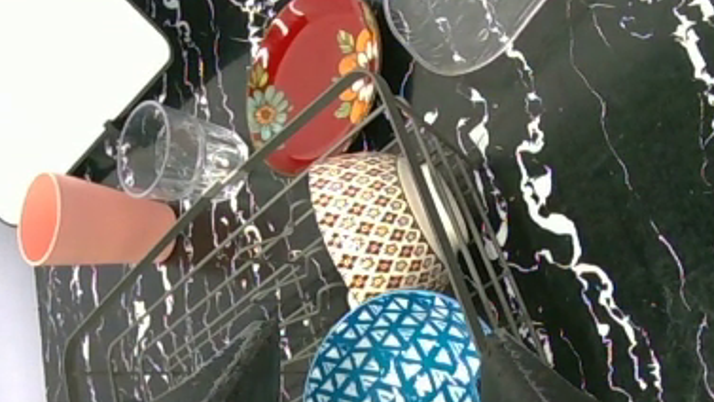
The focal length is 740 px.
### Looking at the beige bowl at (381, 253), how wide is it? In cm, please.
about 5.0 centimetres

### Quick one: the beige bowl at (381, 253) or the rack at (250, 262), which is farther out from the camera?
the rack

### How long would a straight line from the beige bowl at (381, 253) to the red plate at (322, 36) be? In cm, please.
about 27.6 centimetres

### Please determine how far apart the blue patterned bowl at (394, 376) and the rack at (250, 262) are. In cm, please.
about 28.1 centimetres

